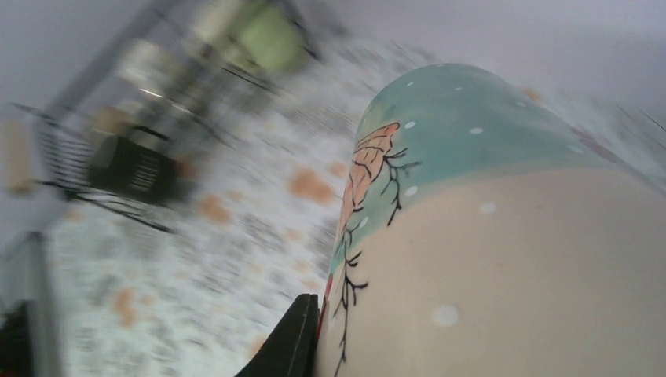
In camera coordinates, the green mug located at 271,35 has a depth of 53.3 cm.
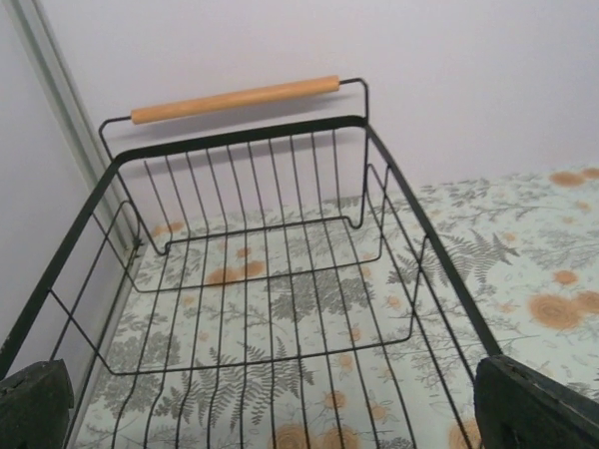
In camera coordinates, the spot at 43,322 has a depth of 42.8 cm.
